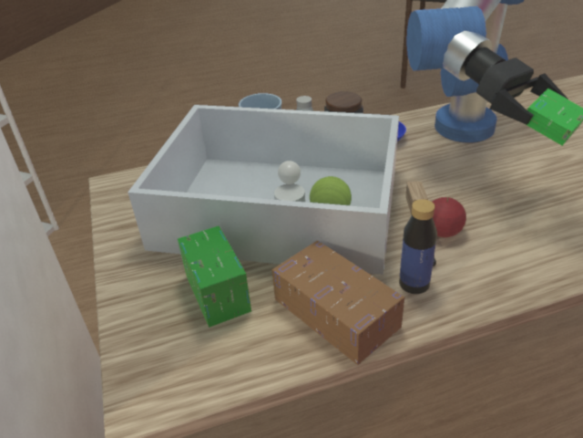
deeper of the ball located at [289, 172] and the box located at [556, 117] = The ball
3D dist the ball located at [289, 172] to the box located at [556, 117] = 44 centimeters
dist the bottle located at [418, 248] to the spot at pixel [313, 148] = 39 centimeters
